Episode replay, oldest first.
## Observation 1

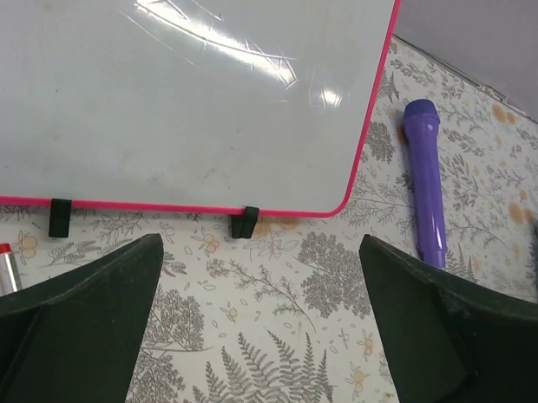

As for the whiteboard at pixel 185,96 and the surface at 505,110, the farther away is the surface at 505,110.
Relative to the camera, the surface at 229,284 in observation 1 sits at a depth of 0.316 m.
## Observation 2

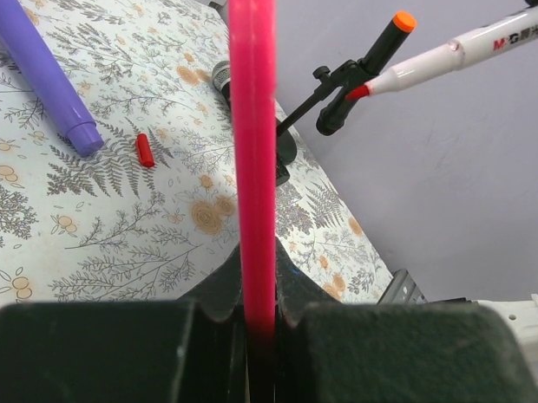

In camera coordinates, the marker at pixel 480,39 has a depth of 0.100 m.
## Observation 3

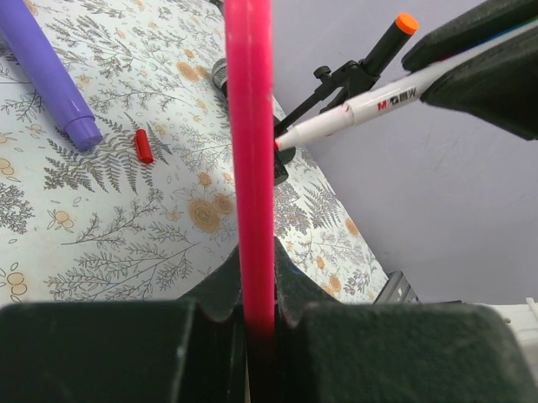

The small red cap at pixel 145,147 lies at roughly 0.369 m from the camera.
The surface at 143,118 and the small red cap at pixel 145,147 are 0.055 m apart.
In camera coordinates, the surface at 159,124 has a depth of 0.421 m.
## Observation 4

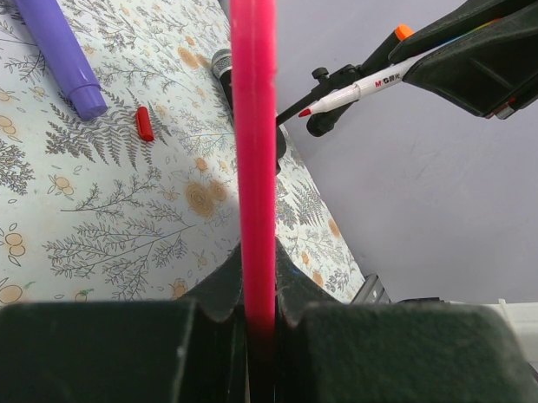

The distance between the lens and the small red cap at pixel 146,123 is 0.365 m.
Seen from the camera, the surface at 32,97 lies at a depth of 0.279 m.
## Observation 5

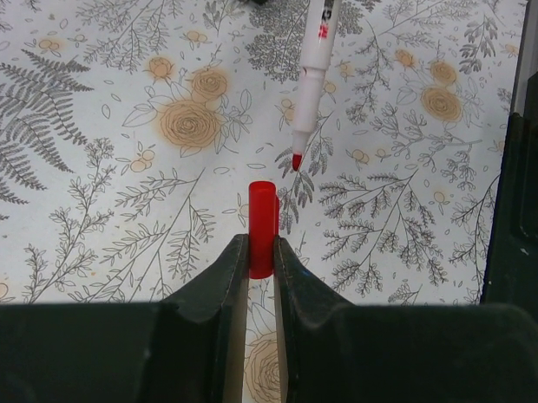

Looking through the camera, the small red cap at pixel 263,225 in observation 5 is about 0.137 m away.
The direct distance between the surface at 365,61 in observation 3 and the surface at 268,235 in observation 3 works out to 0.537 m.
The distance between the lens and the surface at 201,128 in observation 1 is 0.272 m.
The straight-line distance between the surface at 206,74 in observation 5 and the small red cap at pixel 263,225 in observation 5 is 0.173 m.
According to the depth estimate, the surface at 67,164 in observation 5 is 0.212 m from the camera.
